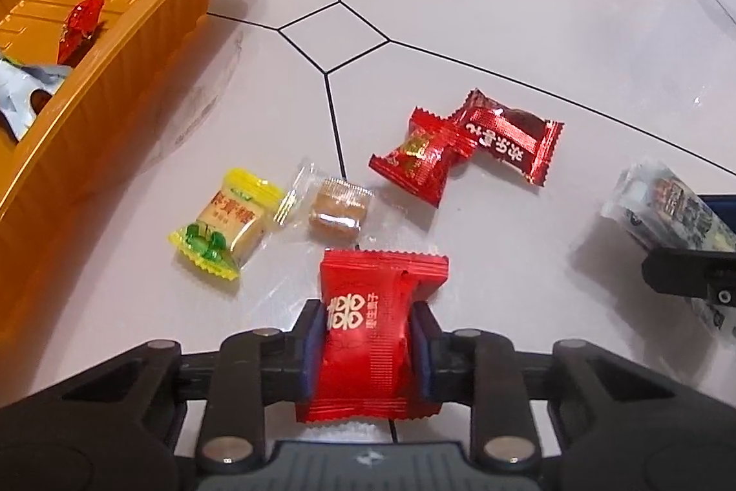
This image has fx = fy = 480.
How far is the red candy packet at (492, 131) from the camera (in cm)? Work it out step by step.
Actual size ≈ 5.0 cm
Endpoints: (452, 116), (551, 155)
Size in the image = sqrt((551 - 452)^2 + (155 - 116)^2) = 106 px
Depth = focal length * actual size / size in the image = 480 * 5.0 / 106 = 22.6 cm
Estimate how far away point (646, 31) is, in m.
0.299
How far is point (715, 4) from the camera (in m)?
0.347
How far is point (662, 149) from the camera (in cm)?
24.0
